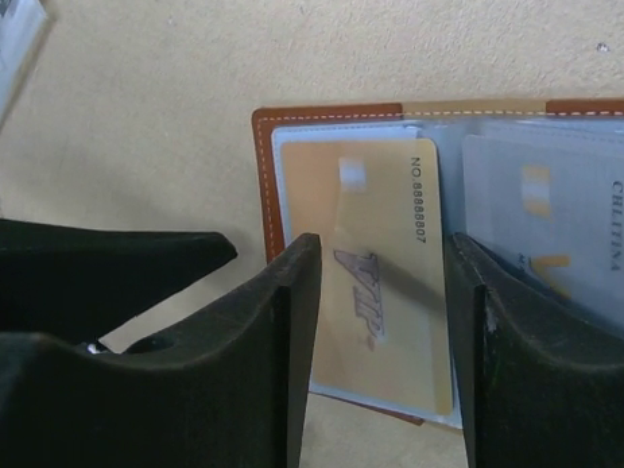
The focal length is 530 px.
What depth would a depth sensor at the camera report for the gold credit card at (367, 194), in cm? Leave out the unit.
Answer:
15.5
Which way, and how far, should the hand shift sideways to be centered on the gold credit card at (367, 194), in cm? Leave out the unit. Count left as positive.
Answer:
0.4
